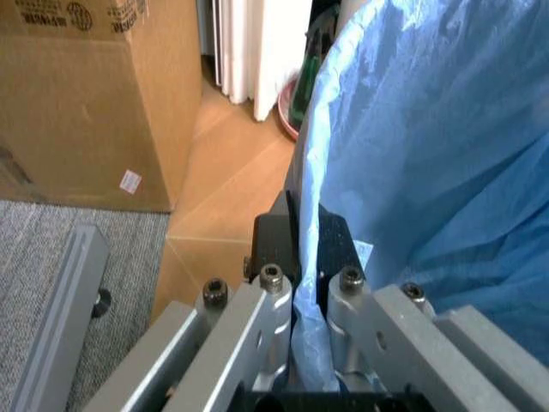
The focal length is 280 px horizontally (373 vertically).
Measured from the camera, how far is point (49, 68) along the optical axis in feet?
1.238

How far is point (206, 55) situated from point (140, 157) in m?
0.453

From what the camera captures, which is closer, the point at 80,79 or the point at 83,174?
the point at 80,79

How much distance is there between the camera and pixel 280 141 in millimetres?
723

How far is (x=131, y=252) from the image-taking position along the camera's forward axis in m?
0.546

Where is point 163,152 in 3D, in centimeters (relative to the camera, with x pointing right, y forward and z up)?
(-19.6, 50.4, 7.5)

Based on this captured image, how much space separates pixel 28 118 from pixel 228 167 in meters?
0.363

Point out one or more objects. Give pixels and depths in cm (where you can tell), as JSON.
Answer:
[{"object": "open cardboard box", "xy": [93, 95], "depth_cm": 40.6}, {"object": "crinkly light-blue bag", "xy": [429, 154]}]

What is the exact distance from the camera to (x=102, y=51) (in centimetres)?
36.7

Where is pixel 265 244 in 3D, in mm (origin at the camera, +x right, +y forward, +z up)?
(-2, 104, -10)

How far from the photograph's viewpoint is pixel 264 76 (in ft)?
2.217

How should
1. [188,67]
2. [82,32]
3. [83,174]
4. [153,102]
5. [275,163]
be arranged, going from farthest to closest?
[275,163] → [188,67] → [83,174] → [153,102] → [82,32]

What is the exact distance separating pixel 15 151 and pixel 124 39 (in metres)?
0.286

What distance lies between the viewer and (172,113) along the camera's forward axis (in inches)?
20.96

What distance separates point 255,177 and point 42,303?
442mm

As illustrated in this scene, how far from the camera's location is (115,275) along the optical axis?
0.523 metres

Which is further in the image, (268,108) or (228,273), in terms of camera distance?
(268,108)

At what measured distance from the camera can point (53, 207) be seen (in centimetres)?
57.0
